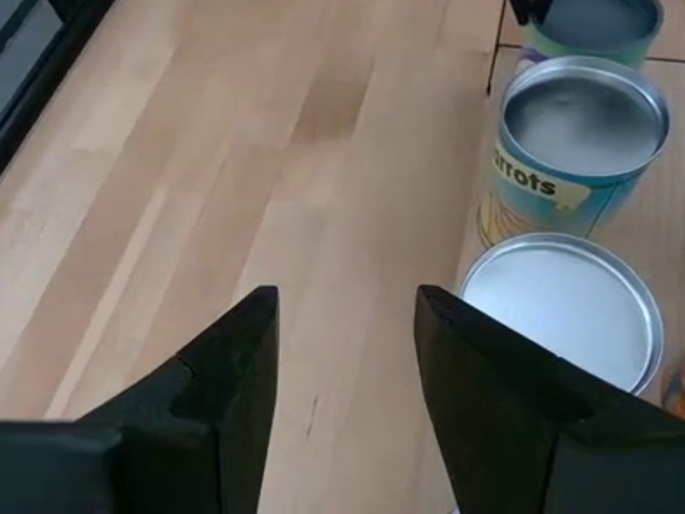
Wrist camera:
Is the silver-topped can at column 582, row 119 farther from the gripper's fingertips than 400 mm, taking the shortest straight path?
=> no
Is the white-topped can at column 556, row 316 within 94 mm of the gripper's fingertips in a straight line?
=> no
